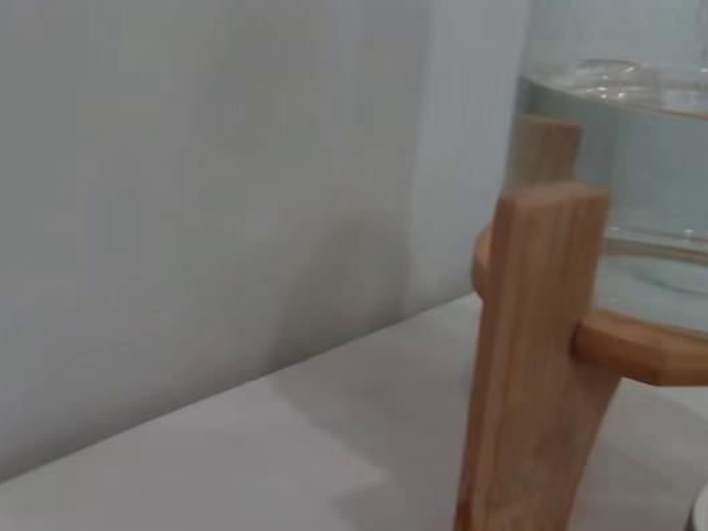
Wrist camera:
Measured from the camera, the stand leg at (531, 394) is 10 inches away.
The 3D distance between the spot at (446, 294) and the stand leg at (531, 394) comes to 11 inches.
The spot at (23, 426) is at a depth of 13 inches.
